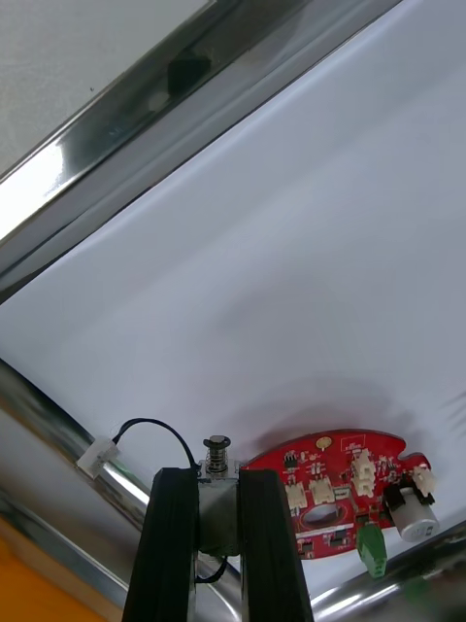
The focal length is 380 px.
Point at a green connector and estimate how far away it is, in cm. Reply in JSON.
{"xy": [371, 545], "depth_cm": 17.0}
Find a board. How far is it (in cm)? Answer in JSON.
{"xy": [305, 469], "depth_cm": 14.9}
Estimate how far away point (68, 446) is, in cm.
15.0
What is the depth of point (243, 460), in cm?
16.2
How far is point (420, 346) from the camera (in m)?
0.147
